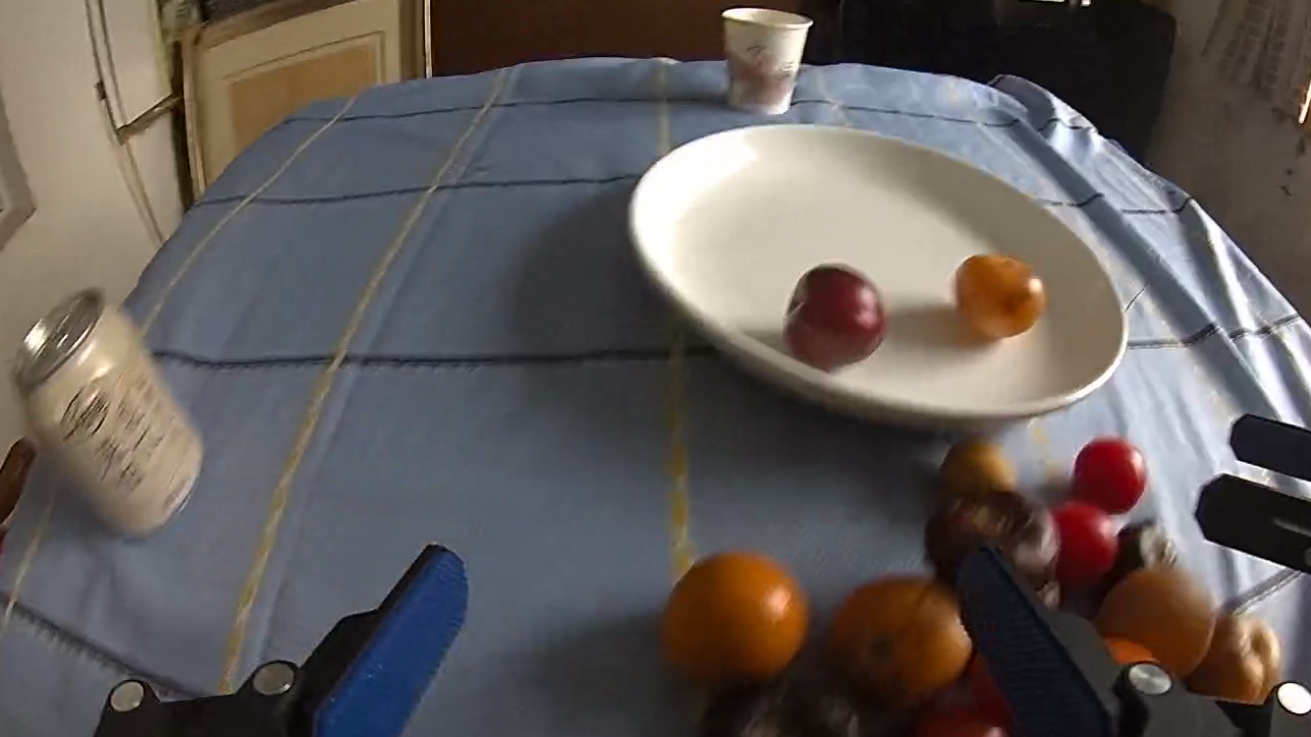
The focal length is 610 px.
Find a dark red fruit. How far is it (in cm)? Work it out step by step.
Position in the image: (837, 324)
Endpoints: (786, 317), (885, 317)
Apparent size = 885 - 786 = 99 px
Physical size ≈ 4.0 cm
Depth = focal length * physical size / apparent size = 610 * 4.0 / 99 = 24.6 cm
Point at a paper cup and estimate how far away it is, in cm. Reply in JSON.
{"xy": [766, 40], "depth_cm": 42.7}
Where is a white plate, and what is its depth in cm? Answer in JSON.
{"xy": [733, 213], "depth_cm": 32.7}
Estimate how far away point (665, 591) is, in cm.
18.4
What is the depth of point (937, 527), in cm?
16.4
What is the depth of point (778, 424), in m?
0.235
